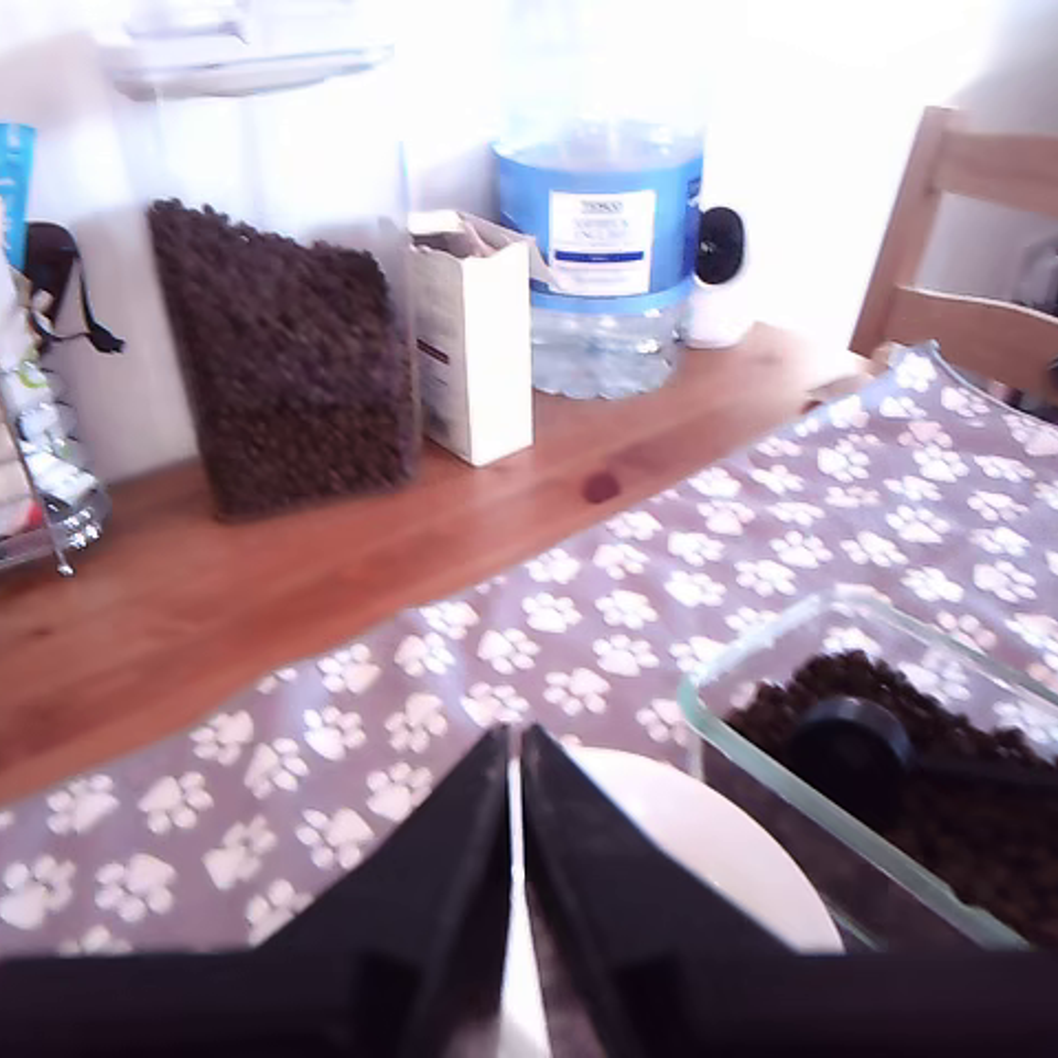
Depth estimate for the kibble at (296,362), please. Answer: ~60 cm
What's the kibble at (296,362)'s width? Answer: ~13 cm
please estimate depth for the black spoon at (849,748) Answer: ~39 cm
